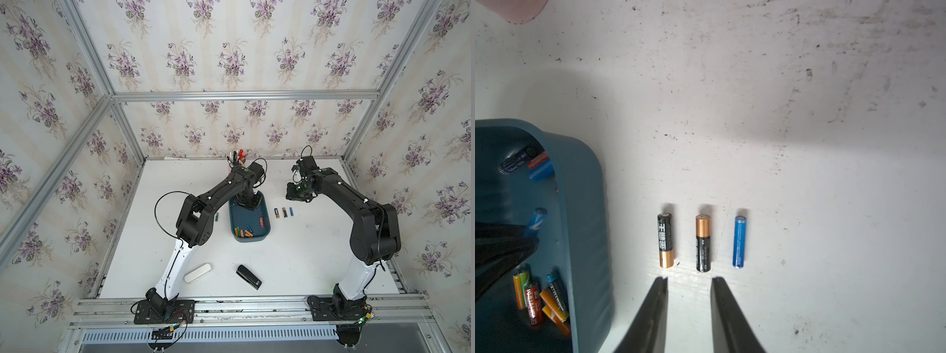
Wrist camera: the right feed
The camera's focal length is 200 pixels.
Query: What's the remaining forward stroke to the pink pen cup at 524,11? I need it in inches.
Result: 7 in
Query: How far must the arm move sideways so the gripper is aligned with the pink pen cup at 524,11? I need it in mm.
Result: 165 mm to the left
